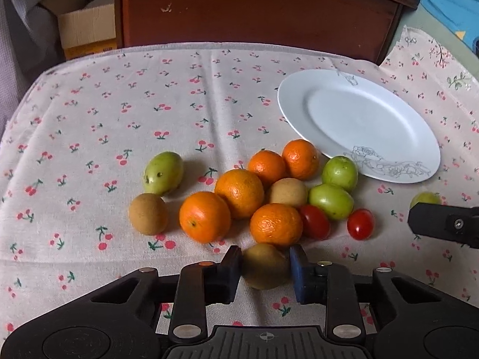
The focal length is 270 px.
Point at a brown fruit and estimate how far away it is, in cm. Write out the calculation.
Location: (287, 192)
Endpoints: (270, 189), (308, 194)
Span in the image = √((308 - 270)² + (194 - 189)²) = 38 px
Real span ≈ 2.7 cm
Depth = focal length × real span / span in the image = 270 × 2.7 / 38 = 19.2 cm
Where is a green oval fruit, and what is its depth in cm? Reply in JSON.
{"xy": [163, 172], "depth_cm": 17.8}
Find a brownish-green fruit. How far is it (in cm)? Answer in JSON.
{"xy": [265, 265], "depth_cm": 14.3}
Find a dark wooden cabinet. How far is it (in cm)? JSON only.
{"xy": [253, 11], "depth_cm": 32.6}
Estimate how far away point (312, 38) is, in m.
0.39
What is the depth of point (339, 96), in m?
0.33
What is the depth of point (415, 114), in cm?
32.4
